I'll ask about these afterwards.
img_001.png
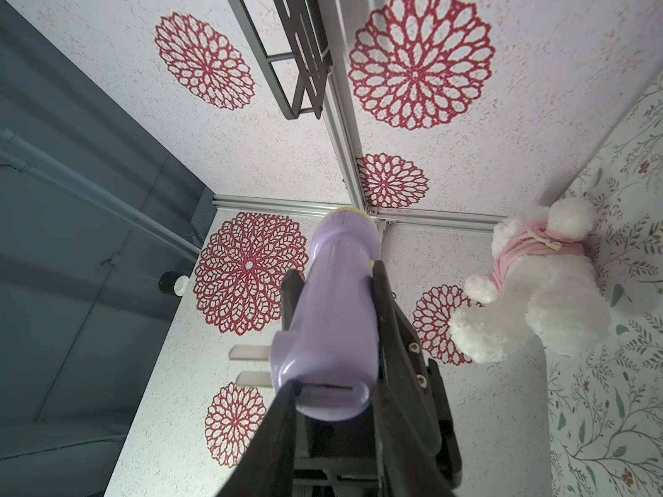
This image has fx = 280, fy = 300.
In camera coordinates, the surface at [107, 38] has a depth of 48 centimetres.
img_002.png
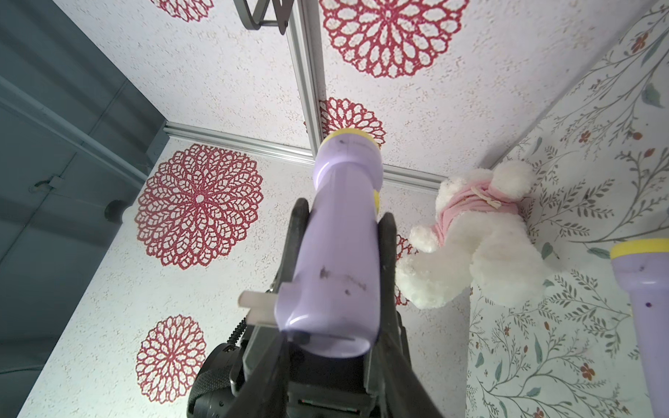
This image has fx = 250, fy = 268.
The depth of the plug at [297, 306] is 8 centimetres.
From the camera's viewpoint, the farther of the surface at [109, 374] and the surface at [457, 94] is the surface at [109, 374].
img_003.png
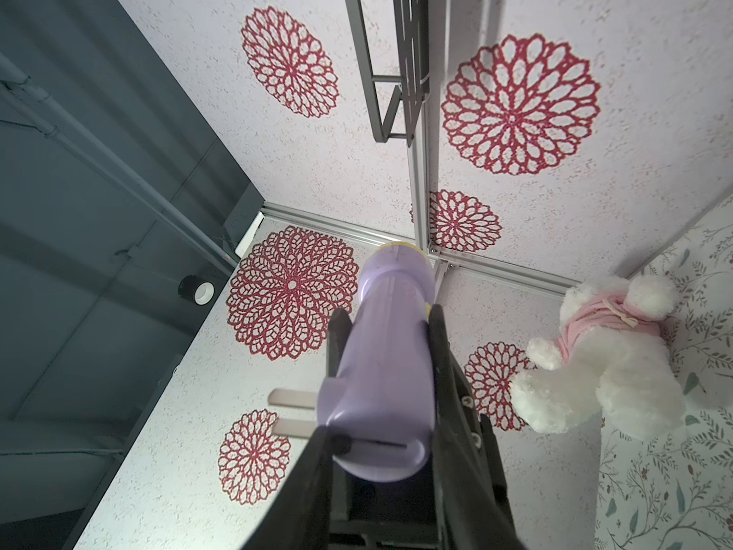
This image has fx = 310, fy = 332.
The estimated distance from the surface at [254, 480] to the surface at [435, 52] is 81 centimetres.
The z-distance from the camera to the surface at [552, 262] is 65 centimetres.
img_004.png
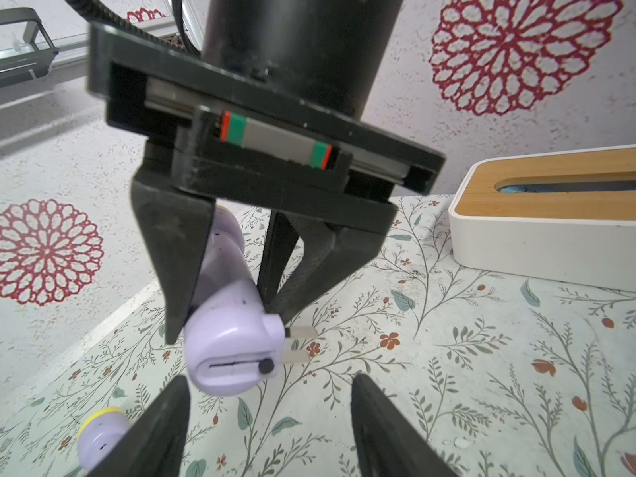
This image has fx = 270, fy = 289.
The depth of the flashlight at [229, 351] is 9 centimetres.
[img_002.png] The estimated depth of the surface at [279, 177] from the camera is 74 centimetres.
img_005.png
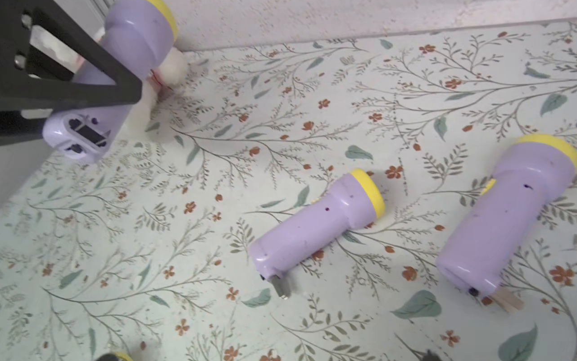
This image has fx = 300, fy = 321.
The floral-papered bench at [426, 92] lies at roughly 37 centimetres from the camera.
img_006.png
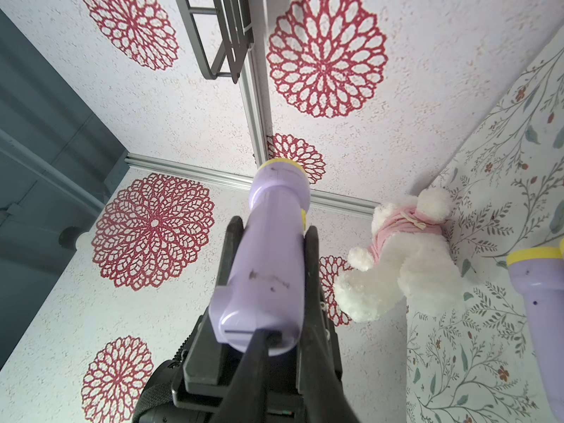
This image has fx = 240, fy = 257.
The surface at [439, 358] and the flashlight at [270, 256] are 44 centimetres apart.
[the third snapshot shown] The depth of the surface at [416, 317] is 13 centimetres.
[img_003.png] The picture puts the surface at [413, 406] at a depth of 9 centimetres.
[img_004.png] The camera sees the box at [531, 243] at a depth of 27 centimetres.
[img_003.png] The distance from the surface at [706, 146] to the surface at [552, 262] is 32 centimetres.
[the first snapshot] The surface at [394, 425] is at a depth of 7 centimetres.
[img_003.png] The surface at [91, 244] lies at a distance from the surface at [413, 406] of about 301 centimetres.
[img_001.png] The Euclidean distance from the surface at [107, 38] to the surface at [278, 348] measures 65 centimetres.
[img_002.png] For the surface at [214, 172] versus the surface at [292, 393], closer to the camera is the surface at [292, 393].
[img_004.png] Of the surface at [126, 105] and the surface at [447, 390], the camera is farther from the surface at [447, 390].
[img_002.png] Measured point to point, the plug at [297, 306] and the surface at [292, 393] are 7 centimetres apart.
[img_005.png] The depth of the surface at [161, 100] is 55 centimetres.
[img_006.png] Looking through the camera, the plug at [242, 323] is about 9 centimetres away.
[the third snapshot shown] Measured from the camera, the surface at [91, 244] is 233 centimetres away.
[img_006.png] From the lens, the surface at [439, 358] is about 39 centimetres away.
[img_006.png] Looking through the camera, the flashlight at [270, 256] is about 10 centimetres away.
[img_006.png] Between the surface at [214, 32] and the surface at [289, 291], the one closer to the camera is the surface at [289, 291].
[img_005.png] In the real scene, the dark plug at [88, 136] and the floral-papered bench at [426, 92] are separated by 35 centimetres, point to point.
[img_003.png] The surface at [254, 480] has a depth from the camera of 68 centimetres.
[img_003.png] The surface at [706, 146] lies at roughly 36 centimetres from the camera.
